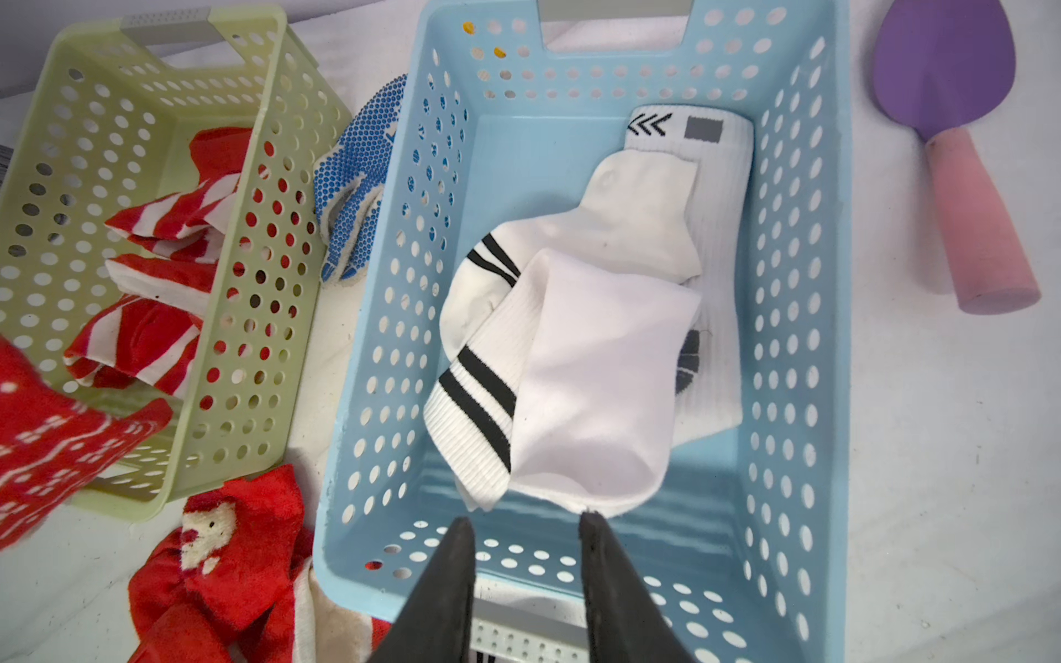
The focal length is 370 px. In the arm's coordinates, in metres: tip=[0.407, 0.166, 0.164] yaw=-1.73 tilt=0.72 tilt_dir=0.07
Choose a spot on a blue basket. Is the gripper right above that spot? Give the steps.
Blue basket: at (390, 288)
Spot straight below the gripper: (558, 487)
Gap right in the picture ≈ -0.088 m
Gap up in the picture ≈ 0.089 m
Picture right, in the arm's axes = (cos(yaw), sin(yaw)) = (cos(-1.73), sin(-1.73)) = (-0.159, -0.987)
Picture up, in the arm's axes = (-sin(yaw), cos(yaw)) = (0.987, -0.159)
Move = gap right · picture right + gap up · picture up = -0.088 · (-0.159, -0.987) + 0.089 · (0.987, -0.159) = (0.102, 0.073) m
Goal = tip + move = (0.407, 0.166) + (0.102, 0.073) = (0.509, 0.239) m
Distance to move = √(0.102² + 0.073²) = 0.125 m
Lined up (within 0.02 m)? 0.125 ≥ 0.02, so no
